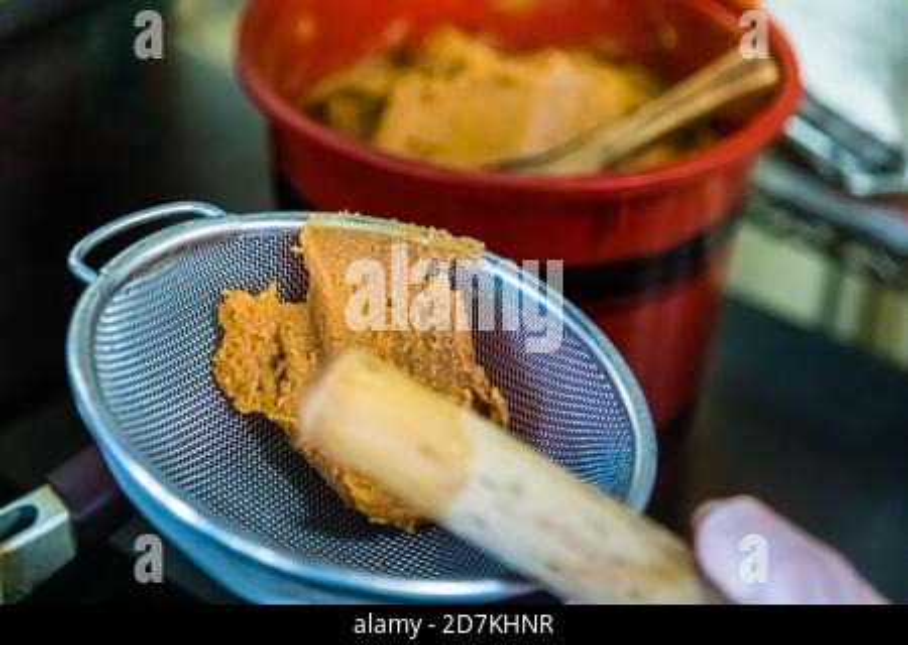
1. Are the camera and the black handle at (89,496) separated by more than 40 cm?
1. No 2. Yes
2. Yes
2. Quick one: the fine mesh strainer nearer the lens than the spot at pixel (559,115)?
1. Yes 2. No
1. Yes
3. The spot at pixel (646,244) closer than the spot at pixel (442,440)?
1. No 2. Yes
1. No
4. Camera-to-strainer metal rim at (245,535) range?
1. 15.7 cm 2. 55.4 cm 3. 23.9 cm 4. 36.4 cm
2. 55.4 cm
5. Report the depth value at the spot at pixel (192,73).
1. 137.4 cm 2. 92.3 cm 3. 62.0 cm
2. 92.3 cm
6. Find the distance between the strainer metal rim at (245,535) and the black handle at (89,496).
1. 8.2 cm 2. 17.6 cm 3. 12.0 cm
1. 8.2 cm
